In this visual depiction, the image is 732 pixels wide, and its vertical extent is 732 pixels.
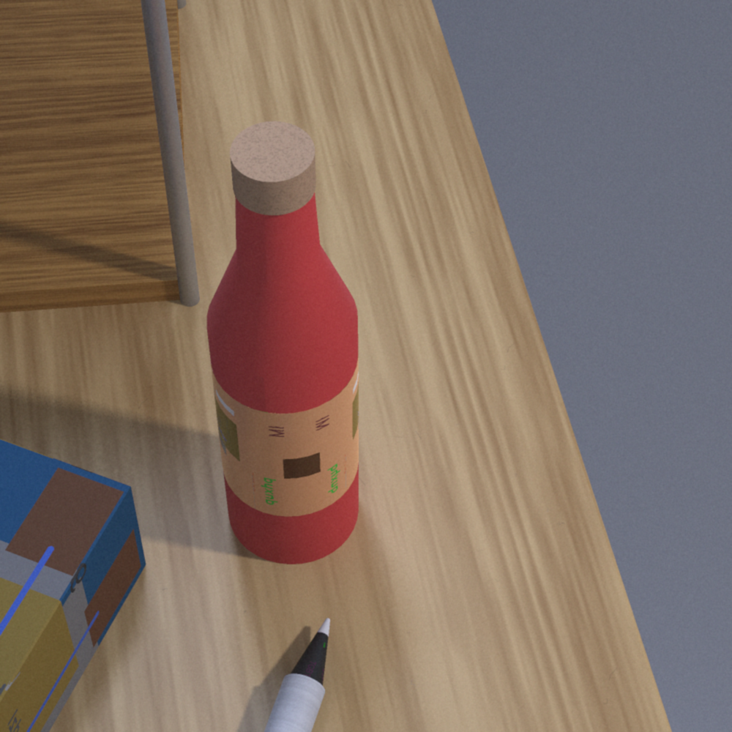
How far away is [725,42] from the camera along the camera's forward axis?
88.17 inches

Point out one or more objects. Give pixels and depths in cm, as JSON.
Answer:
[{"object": "bottle", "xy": [284, 359], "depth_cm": 65.0}]

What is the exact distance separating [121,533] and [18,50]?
348 mm

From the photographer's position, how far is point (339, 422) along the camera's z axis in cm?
69.4

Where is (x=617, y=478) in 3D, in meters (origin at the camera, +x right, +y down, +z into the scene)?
(0.269, 0.120, 1.817)

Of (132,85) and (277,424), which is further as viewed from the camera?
(132,85)

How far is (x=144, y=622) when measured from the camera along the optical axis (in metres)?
0.75

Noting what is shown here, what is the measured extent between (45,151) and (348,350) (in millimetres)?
305

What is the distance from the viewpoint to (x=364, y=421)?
81.2cm

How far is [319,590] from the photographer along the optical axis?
0.76 metres

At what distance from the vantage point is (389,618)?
2.451 ft

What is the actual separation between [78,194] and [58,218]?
19mm

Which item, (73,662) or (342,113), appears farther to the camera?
(342,113)

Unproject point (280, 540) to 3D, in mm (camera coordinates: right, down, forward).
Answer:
(-38, 77, 748)

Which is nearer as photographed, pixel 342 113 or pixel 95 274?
pixel 95 274

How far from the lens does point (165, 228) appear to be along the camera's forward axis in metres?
0.87

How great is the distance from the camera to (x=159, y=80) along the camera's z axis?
73.4 cm

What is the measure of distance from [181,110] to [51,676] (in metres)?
0.36
